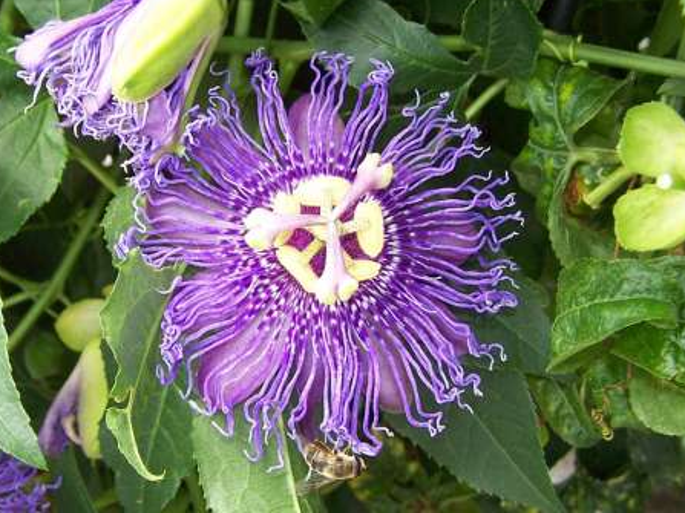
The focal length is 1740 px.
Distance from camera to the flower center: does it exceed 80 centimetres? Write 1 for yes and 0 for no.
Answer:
0
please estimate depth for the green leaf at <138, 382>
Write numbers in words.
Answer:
Thirty-five centimetres
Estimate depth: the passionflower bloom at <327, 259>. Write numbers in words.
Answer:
Thirty-five centimetres
